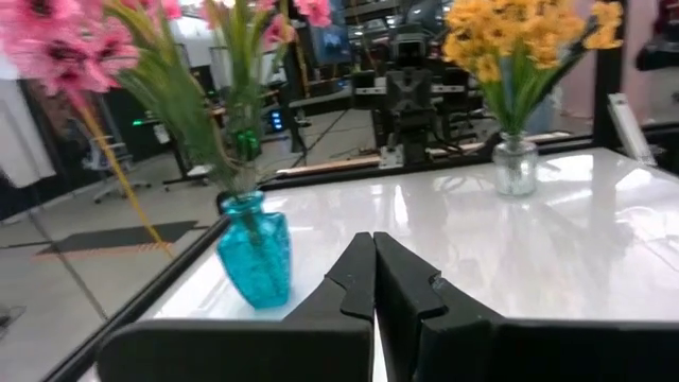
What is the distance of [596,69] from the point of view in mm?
636

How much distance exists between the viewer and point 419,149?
725 mm

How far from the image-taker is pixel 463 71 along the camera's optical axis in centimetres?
55.6

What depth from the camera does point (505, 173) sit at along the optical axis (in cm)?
53.8

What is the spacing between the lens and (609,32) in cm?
36.6

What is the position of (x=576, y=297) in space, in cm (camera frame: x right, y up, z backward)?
(22.2, -9.8, -32.3)

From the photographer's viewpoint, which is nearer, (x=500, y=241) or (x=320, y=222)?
(x=500, y=241)

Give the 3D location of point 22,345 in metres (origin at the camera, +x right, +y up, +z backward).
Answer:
(-1.690, -0.799, -1.804)

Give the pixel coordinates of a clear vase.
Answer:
(514, 165)

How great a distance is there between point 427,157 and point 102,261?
109.61 inches

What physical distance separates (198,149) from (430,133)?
528mm

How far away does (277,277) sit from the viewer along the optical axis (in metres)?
0.390

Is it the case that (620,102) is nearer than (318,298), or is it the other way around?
(318,298)

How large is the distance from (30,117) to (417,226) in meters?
5.336

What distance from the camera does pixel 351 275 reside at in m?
0.075

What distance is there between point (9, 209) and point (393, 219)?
518.3 centimetres

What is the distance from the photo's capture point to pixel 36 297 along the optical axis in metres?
2.247

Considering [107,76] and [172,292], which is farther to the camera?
[172,292]
